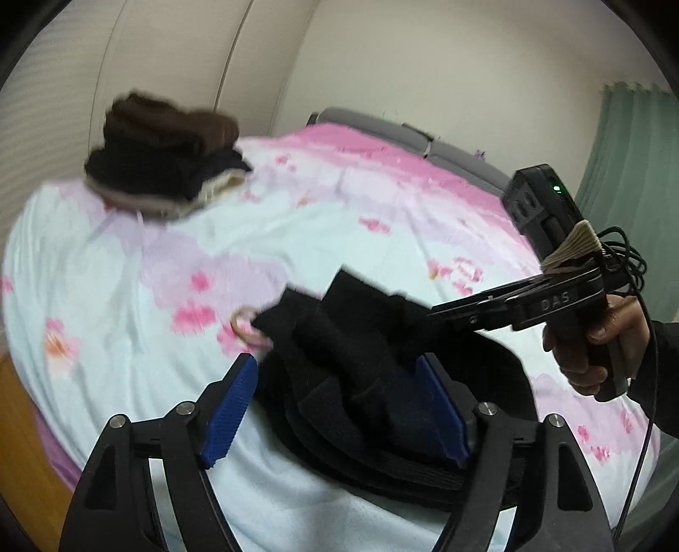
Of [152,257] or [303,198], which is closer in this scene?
[152,257]

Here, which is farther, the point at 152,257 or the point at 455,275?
the point at 455,275

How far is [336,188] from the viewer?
2.017 feet

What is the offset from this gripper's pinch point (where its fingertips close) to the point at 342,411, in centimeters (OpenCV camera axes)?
(0.4, 3.4, 0.4)

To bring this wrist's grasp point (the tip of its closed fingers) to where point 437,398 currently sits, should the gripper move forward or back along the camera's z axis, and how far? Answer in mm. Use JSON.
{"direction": "back", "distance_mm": 42}

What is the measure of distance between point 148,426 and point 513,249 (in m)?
0.935

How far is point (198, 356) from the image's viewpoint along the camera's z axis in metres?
0.180

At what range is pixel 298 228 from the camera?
39.4 cm

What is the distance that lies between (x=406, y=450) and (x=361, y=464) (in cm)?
2.8

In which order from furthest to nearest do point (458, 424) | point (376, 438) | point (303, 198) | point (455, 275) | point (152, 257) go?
point (303, 198) > point (455, 275) > point (152, 257) > point (376, 438) > point (458, 424)

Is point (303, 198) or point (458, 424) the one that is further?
point (303, 198)

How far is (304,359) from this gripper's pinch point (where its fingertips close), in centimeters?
2.8

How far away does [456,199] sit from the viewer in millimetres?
1043

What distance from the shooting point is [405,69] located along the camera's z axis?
5.274 feet

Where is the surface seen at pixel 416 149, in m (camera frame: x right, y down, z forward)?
(0.624, -1.069, 1.725)

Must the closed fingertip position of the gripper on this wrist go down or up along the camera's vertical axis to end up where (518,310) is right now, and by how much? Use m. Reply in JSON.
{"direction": "up", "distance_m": 0.022}

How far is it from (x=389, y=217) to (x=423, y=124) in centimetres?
192.1

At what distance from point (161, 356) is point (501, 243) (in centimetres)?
87.3

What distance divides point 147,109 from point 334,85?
2146mm

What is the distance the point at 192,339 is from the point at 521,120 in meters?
2.732

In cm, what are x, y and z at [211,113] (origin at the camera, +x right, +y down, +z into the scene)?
(-23.6, -33.6, 37.4)

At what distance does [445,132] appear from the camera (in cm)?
181.3

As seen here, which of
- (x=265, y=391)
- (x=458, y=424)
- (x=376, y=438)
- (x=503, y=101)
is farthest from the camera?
(x=503, y=101)

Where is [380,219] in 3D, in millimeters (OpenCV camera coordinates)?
(88, -136, 498)

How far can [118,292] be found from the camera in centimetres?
20.4

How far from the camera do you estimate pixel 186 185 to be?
1.070ft

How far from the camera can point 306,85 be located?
6.020 ft
